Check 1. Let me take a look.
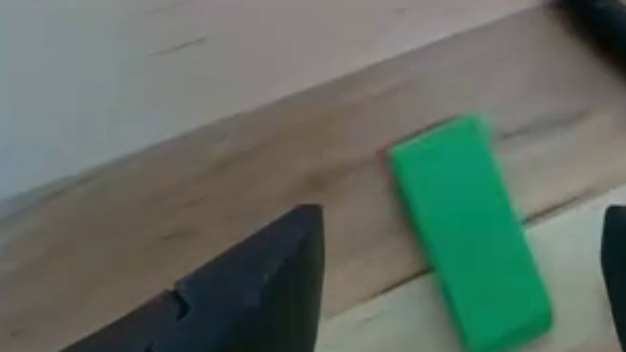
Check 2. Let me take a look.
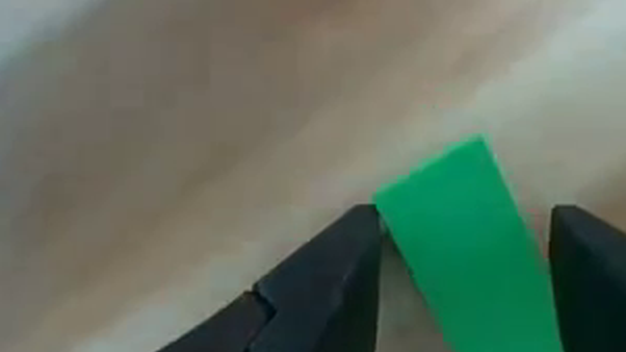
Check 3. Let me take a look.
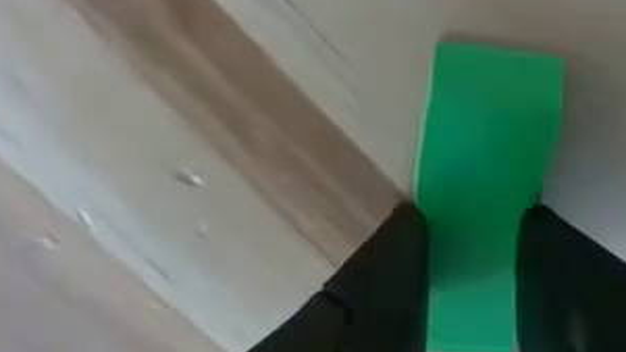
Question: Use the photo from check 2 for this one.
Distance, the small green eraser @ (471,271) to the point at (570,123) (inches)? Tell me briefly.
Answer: Approximately 1.2in.

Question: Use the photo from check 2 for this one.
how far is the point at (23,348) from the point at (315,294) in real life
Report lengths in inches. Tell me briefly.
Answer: Estimated: 2.6in.

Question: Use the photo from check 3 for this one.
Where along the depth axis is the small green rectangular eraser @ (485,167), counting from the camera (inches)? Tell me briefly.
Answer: Depth: 3.8in.

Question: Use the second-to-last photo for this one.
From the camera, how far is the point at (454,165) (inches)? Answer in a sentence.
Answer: The depth is 4.1in.

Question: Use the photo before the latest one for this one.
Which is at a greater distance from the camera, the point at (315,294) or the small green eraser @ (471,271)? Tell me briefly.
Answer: The small green eraser @ (471,271), by depth.

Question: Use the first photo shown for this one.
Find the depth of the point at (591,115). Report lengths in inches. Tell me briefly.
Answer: Roughly 5.5in from the viewpoint.

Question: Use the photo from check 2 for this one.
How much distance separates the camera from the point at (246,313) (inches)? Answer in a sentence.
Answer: It's 2.9in away.

